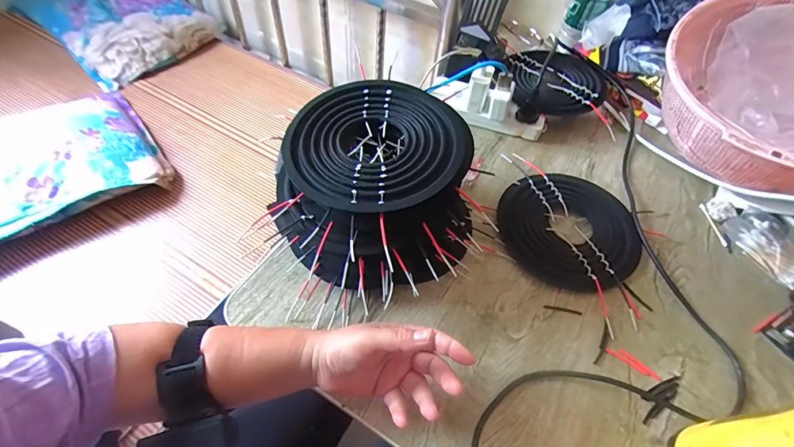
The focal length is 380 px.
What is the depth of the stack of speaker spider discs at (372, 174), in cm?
43.9
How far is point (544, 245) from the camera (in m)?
0.507
